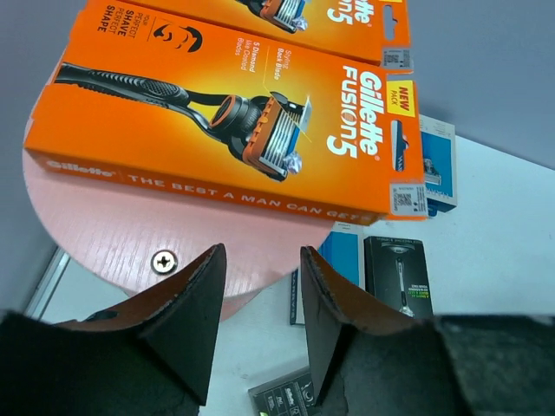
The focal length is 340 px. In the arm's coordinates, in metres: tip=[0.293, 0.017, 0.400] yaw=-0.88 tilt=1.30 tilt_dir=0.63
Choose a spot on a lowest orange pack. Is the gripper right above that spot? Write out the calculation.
Lowest orange pack: at (162, 101)
Where the gripper would land: (255, 264)
Gap right in the image ≈ -0.053 m
Gap up in the image ≈ 0.070 m
Image right, in the arm's axes = (cos(yaw), sin(yaw)) = (cos(-0.88), sin(-0.88)) = (0.637, -0.771)
Image up, in the arm's axes = (-sin(yaw), cos(yaw)) = (0.771, 0.637)
Move = gap right * image right + gap up * image up = -0.053 * (0.637, -0.771) + 0.070 * (0.771, 0.637) = (0.020, 0.085) m
New position = tip + move = (0.293, 0.017) + (0.020, 0.085) = (0.313, 0.102) m
Length of the move = sqrt(0.020^2 + 0.085^2) = 0.087 m
Lined up (within 0.02 m)? 0.087 >= 0.02, so no
